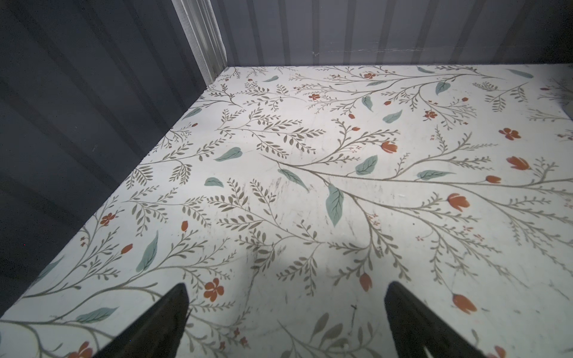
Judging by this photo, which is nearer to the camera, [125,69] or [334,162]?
[334,162]

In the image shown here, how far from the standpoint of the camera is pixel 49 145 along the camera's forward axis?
21.1 centimetres

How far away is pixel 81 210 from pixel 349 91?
0.372 meters

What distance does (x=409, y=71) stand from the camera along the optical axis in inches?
11.57

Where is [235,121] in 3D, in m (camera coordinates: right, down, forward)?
(-0.069, -0.073, 0.272)

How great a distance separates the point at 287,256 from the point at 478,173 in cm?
18.1

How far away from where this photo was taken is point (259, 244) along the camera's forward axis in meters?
0.163

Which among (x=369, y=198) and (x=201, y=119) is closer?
(x=369, y=198)

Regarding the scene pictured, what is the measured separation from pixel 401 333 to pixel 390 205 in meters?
0.103

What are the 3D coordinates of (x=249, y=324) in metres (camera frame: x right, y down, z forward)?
(-0.024, 0.089, 0.131)

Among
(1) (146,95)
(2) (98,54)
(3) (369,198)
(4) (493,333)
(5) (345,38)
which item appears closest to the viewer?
(4) (493,333)

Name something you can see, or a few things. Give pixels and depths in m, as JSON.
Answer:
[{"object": "floral mat", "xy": [309, 186], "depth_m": 0.192}]

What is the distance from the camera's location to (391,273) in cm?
13.8

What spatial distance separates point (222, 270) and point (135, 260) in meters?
0.078

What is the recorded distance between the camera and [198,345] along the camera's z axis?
0.419ft

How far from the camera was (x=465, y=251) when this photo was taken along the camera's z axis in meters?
0.141

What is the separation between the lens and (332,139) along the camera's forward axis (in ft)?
0.746

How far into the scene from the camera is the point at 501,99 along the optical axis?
0.765 ft
